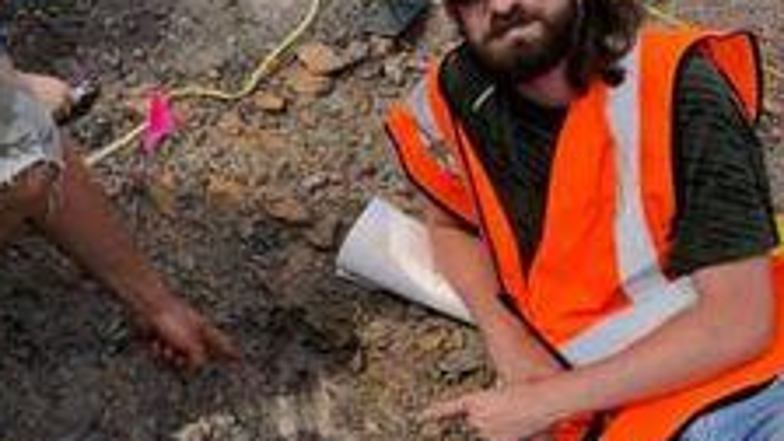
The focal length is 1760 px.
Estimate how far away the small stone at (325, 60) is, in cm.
435.2
